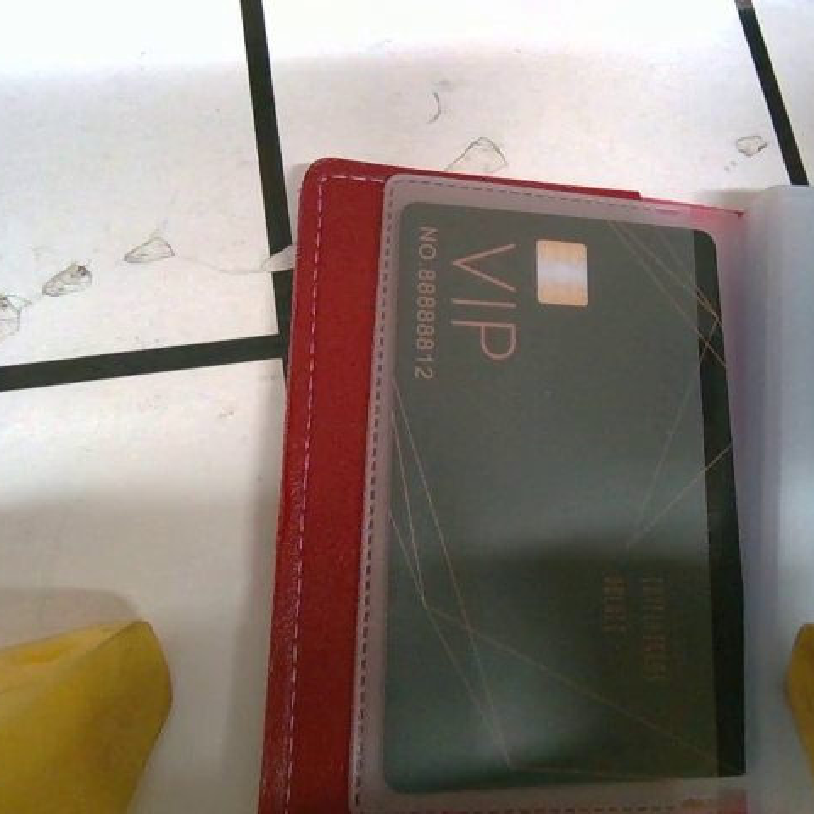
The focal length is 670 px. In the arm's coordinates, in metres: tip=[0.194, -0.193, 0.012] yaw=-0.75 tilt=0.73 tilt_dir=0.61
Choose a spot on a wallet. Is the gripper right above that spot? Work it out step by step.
Wallet: at (518, 648)
Where the gripper would land: (473, 655)
Offset right in the picture ~ 0.006 m
Offset up in the picture ~ 0.000 m
Picture right, in the arm's axes = (cos(yaw), sin(yaw)) = (cos(-0.75), sin(-0.75)) = (0.732, -0.682)
Picture up, in the arm's axes = (-sin(yaw), cos(yaw)) = (0.682, 0.732)
Move = offset right * picture right + offset up * picture up = 0.006 * (0.732, -0.682) + 0.000 * (0.682, 0.732) = (0.004, -0.004) m
Target = tip + move = (0.194, -0.193) + (0.004, -0.004) = (0.198, -0.197) m
Length of the move = sqrt(0.004**2 + (-0.004)**2) = 0.006 m
Lined up (within 0.02 m)? 0.006 < 0.02, so yes
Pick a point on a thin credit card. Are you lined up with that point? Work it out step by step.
Thin credit card: at (565, 563)
Where the gripper would land: (473, 655)
Offset right in the picture ~ 0.014 m
Offset up in the picture ~ 0.013 m
Picture right, in the arm's axes = (cos(yaw), sin(yaw)) = (cos(-0.75), sin(-0.75)) = (0.732, -0.682)
Picture up, in the arm's axes = (-sin(yaw), cos(yaw)) = (0.682, 0.732)
Move = offset right * picture right + offset up * picture up = 0.014 * (0.732, -0.682) + 0.013 * (0.682, 0.732) = (0.019, 0.000) m
Target = tip + move = (0.194, -0.193) + (0.019, 0.000) = (0.213, -0.193) m
Length of the move = sqrt(0.019**2 + 0.000**2) = 0.019 m
Lined up (within 0.02 m)? 0.019 < 0.02, so yes
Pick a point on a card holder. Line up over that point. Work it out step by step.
Card holder: at (328, 653)
Where the gripper would land: (473, 655)
Offset right in the picture ~ -0.020 m
Offset up in the picture ~ 0.001 m
Picture right, in the arm's axes = (cos(yaw), sin(yaw)) = (cos(-0.75), sin(-0.75)) = (0.732, -0.682)
Picture up, in the arm's axes = (-sin(yaw), cos(yaw)) = (0.682, 0.732)
Move = offset right * picture right + offset up * picture up = -0.020 * (0.732, -0.682) + 0.001 * (0.682, 0.732) = (-0.014, 0.014) m
Target = tip + move = (0.194, -0.193) + (-0.014, 0.014) = (0.180, -0.179) m
Length of the move = sqrt((-0.014)**2 + 0.014**2) = 0.01980 m
Already lined up (within 0.02 m)? 0.01980 < 0.02, so yes
